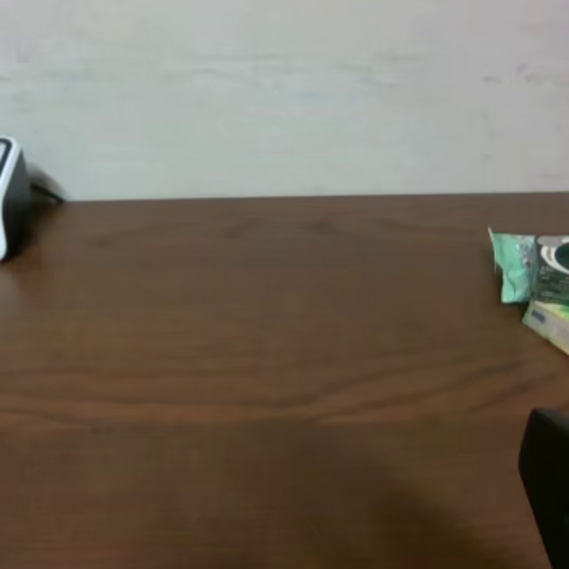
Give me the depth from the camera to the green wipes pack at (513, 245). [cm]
44.7 centimetres.

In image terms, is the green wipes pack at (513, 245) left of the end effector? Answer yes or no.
No.

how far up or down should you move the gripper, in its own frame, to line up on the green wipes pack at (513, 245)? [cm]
Down: 9.2 centimetres.

